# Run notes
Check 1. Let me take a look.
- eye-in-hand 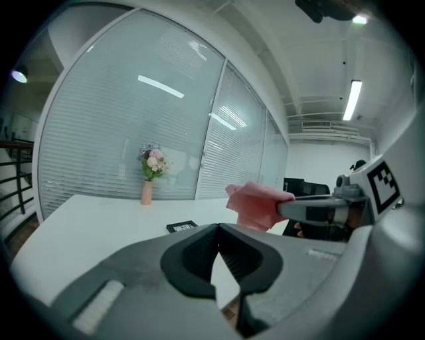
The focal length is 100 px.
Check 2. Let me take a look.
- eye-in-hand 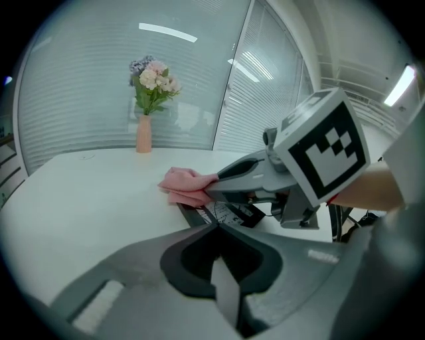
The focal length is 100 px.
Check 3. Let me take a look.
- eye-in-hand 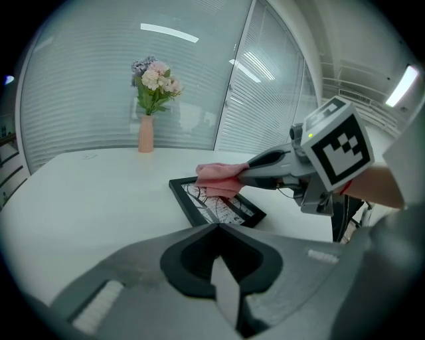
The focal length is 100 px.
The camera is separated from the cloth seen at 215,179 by 17.6 cm.
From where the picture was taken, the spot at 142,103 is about 23.3 cm away.
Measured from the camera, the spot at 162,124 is 38.1 cm away.
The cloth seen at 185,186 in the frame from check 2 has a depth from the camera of 14.1 cm.
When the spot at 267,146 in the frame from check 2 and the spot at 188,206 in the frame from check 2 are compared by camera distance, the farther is the spot at 188,206 in the frame from check 2.
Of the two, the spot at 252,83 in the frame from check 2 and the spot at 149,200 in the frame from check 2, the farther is the spot at 252,83 in the frame from check 2.
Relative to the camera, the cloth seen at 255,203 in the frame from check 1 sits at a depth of 15.6 cm.
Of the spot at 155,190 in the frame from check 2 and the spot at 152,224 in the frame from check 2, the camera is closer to the spot at 152,224 in the frame from check 2.
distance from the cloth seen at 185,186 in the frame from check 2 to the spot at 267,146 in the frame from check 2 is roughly 12.1 cm
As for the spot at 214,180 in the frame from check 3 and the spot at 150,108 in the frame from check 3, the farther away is the spot at 150,108 in the frame from check 3.
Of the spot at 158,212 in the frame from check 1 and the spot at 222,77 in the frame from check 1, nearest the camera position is the spot at 158,212 in the frame from check 1.
